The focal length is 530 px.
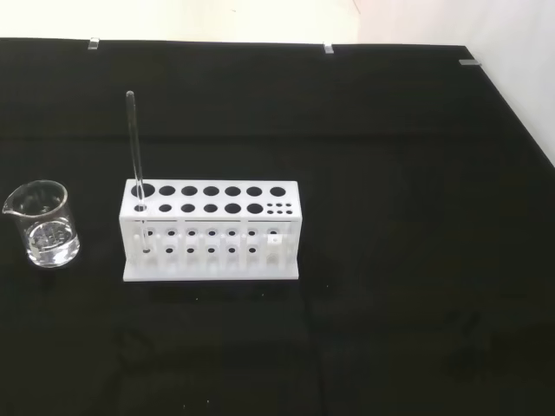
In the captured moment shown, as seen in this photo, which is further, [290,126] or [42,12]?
[42,12]

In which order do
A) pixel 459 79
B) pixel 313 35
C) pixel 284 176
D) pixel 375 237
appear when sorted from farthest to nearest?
pixel 313 35 → pixel 459 79 → pixel 284 176 → pixel 375 237

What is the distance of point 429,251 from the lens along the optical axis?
77.6 centimetres

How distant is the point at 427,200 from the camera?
33.65 inches

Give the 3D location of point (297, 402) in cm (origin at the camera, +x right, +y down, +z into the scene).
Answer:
(1.9, 21.7, 59.5)

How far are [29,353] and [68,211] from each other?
17.4cm

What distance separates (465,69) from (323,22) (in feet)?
5.350

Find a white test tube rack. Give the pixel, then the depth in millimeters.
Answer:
(212,230), 675 millimeters

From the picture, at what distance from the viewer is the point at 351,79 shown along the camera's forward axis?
1105mm

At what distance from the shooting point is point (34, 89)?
98.0 centimetres

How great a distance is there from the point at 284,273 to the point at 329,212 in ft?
0.481

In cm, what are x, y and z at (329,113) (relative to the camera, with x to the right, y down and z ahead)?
(9.3, -18.0, 100.7)

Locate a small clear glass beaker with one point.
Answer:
(43, 224)

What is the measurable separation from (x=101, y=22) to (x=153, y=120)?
1.717 metres

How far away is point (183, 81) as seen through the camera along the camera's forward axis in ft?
3.426

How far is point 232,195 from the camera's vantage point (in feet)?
2.285

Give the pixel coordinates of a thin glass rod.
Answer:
(134,143)

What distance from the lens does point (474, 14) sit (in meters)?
1.228

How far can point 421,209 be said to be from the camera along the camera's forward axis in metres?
0.840

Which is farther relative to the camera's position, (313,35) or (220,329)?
(313,35)
